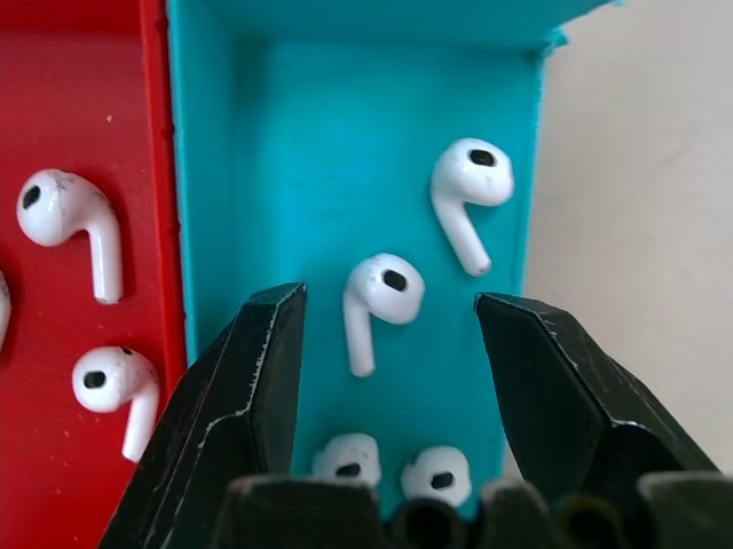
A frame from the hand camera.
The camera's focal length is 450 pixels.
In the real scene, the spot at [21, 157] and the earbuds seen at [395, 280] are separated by 0.09 metres, point to point.
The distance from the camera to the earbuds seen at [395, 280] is 0.10 metres.
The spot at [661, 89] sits 0.11 metres from the camera.
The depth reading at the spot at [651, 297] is 0.12 metres.
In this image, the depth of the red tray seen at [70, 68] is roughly 0.10 metres.
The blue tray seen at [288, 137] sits 0.10 metres from the camera.
